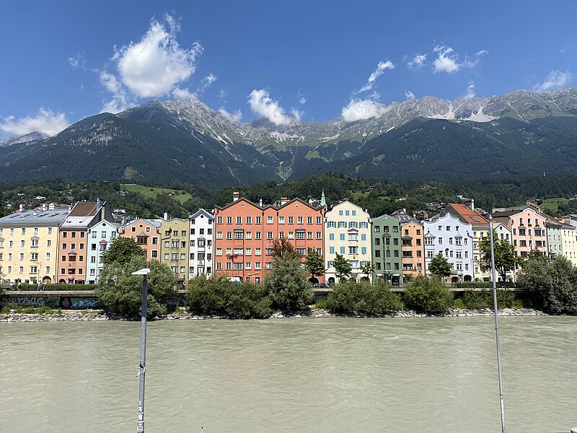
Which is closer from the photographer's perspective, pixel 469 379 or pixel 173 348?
pixel 469 379

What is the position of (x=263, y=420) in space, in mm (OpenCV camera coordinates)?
(-1261, 10329, 21484)

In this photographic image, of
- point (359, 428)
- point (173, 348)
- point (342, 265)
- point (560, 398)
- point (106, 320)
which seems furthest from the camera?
point (342, 265)

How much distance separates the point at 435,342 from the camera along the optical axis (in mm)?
41031

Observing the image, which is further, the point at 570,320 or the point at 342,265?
the point at 342,265

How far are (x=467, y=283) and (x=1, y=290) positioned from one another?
66977 mm

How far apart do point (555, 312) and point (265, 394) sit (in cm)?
5354

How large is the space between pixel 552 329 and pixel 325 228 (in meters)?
38.3

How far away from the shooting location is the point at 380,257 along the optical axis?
7719 cm

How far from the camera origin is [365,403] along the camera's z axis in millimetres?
24172

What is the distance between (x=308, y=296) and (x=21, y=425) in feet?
133

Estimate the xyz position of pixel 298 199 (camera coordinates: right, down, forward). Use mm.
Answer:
(1771, -3082, 77062)

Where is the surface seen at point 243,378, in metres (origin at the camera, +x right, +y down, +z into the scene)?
(-3.07, 11.02, 28.84)

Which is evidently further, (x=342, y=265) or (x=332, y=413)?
(x=342, y=265)

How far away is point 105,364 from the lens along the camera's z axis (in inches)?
1293

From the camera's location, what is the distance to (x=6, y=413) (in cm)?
2255

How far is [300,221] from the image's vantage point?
7638cm

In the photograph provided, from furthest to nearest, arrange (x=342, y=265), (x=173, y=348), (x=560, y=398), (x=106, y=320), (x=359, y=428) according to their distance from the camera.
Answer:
(x=342, y=265) > (x=106, y=320) > (x=173, y=348) > (x=560, y=398) > (x=359, y=428)

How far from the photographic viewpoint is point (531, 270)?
63594mm

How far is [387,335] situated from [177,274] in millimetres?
42092

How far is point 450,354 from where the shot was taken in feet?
118

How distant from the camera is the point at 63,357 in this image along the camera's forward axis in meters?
35.2

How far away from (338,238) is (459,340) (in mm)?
36874
